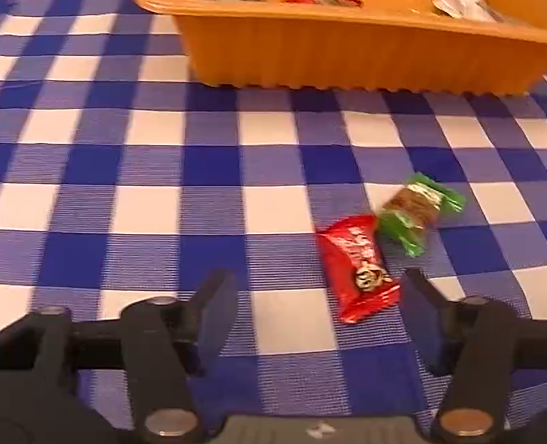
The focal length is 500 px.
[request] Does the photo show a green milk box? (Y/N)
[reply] N
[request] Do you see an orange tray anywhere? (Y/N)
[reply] Y
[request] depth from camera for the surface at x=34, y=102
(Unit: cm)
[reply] 25.1 cm
